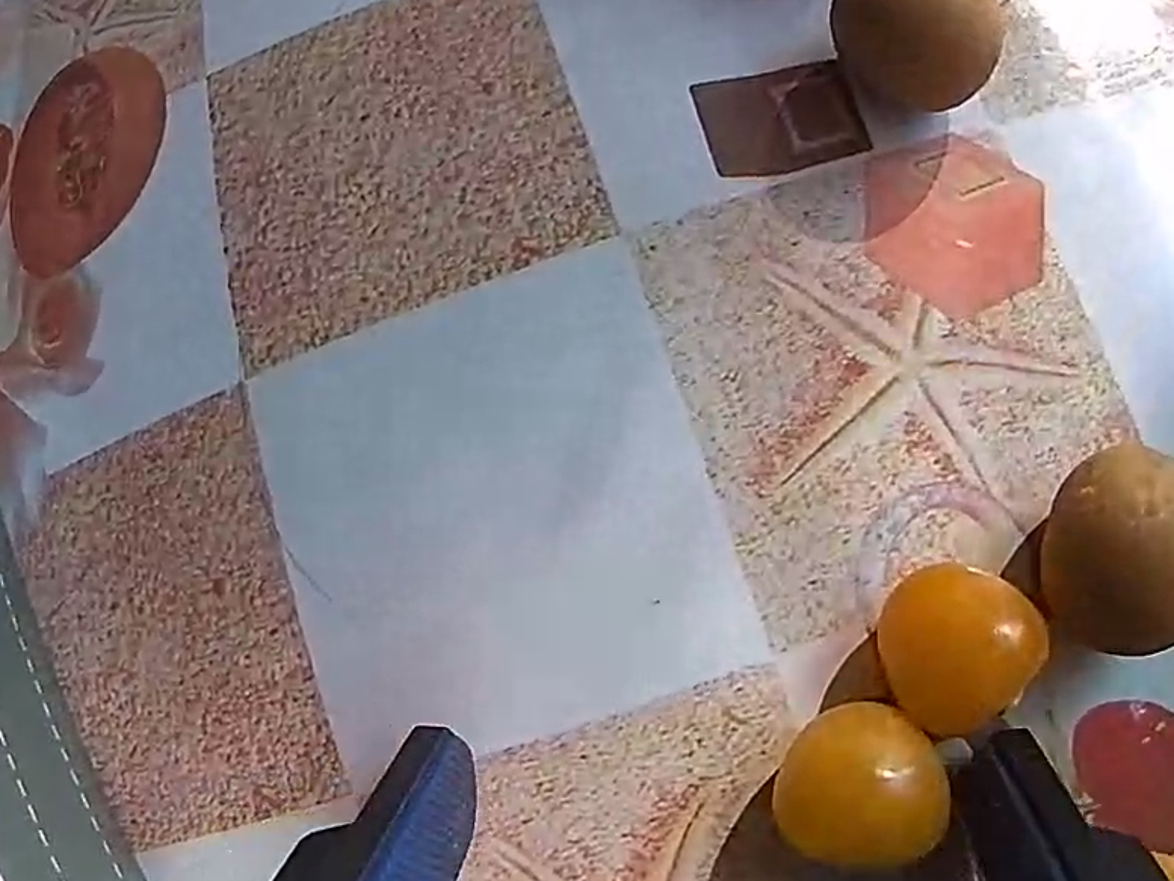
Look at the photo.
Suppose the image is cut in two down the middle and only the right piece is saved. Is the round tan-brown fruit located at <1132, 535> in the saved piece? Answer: Yes.
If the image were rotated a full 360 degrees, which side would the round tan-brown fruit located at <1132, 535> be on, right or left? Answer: Right.
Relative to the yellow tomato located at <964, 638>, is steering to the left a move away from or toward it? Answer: Away from.
